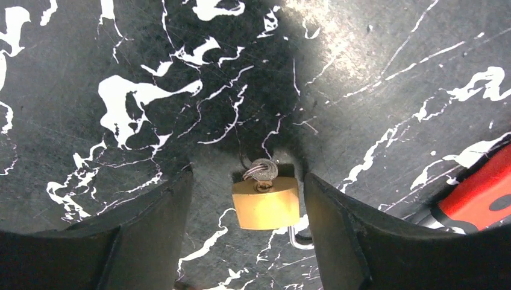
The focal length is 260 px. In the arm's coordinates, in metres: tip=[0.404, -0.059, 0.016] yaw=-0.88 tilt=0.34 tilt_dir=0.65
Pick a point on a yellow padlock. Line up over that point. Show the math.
Yellow padlock: at (267, 208)
Where the gripper would land: (246, 178)
Gap right in the picture ≈ 0.011 m
Gap up in the picture ≈ -0.009 m
Picture right, in the arm's axes = (cos(yaw), sin(yaw)) = (cos(-0.88), sin(-0.88)) = (0.637, -0.771)
Picture up, in the arm's axes = (-sin(yaw), cos(yaw)) = (0.771, 0.637)
Move = gap right × picture right + gap up × picture up = 0.011 × (0.637, -0.771) + (-0.009) × (0.771, 0.637) = (0.000, -0.014) m
Goal = tip + move = (0.404, -0.059) + (0.000, -0.014) = (0.404, -0.073) m
Distance to move = √(0.000² + (-0.014)²) = 0.014 m
Lined up before moving (within 0.02 m)? 0.014 < 0.02, so yes
